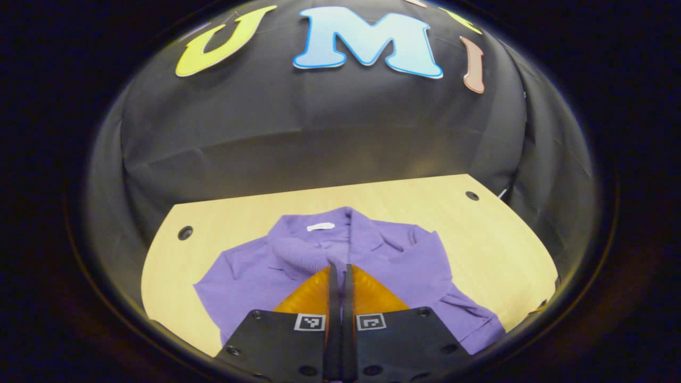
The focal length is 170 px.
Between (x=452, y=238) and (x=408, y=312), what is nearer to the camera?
(x=408, y=312)

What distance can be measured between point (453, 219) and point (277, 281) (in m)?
0.403

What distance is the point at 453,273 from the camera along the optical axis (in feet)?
0.724

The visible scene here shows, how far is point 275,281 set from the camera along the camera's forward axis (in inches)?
8.54

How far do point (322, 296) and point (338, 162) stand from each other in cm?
38.2

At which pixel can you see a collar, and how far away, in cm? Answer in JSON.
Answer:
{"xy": [362, 232], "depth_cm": 31.2}

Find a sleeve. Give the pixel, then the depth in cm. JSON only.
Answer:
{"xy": [225, 275], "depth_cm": 21.4}

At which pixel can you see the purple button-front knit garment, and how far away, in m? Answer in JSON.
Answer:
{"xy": [404, 266], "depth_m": 0.224}

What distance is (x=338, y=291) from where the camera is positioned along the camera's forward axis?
9.5 centimetres

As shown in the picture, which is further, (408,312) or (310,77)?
(310,77)

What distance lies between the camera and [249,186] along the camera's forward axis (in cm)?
44.2

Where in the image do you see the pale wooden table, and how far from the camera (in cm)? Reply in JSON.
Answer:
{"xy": [479, 234], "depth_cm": 30.1}

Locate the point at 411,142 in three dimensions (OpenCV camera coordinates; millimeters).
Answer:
(199, -166, 426)

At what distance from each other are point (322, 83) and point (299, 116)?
105 mm

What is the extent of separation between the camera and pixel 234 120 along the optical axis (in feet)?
1.080

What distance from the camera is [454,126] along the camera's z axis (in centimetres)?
40.8

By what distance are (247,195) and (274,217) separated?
15.7 centimetres

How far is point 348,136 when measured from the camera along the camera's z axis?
0.389 metres

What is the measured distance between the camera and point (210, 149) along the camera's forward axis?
1.179ft

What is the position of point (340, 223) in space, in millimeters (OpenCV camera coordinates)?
(1, 67, 349)

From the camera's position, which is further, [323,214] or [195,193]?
[195,193]
